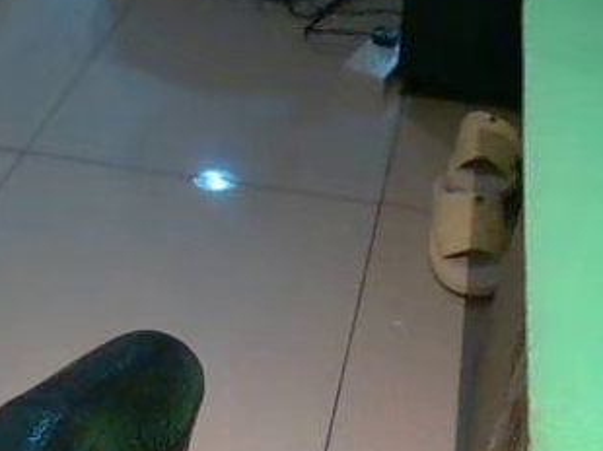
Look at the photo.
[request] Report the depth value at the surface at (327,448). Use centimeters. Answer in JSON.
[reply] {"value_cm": 84.8}
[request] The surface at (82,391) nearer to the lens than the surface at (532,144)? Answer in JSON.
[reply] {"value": true}
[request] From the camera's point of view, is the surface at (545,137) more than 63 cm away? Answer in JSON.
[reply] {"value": false}
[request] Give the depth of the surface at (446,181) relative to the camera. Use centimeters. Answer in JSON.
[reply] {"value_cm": 106.1}
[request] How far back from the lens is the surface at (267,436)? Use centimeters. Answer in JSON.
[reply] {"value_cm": 86.1}
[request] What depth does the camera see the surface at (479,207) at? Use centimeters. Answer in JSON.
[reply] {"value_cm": 99.4}
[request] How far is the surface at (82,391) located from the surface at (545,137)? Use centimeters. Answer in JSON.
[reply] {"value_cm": 29.3}
